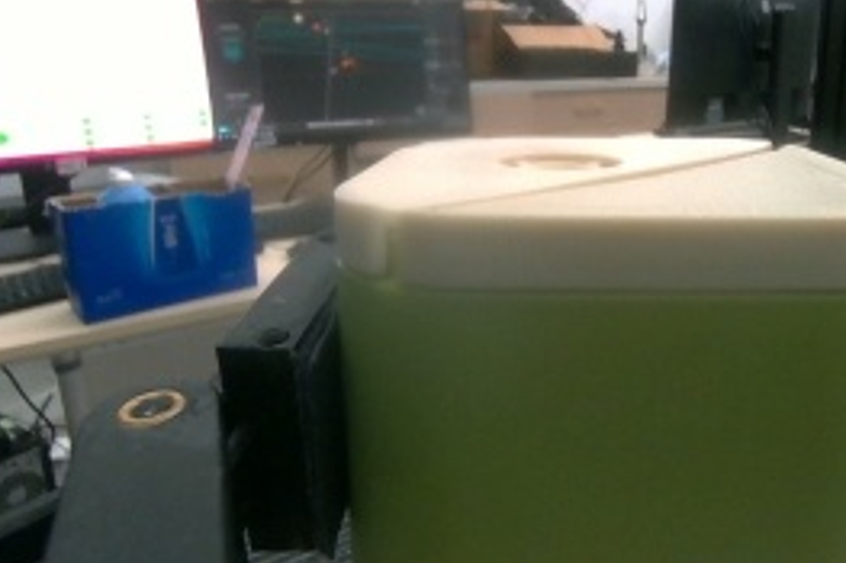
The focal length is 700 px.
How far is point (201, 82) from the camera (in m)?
1.37
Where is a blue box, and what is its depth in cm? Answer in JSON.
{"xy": [159, 249], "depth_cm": 100.4}
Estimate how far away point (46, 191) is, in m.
1.30
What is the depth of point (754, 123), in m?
1.86
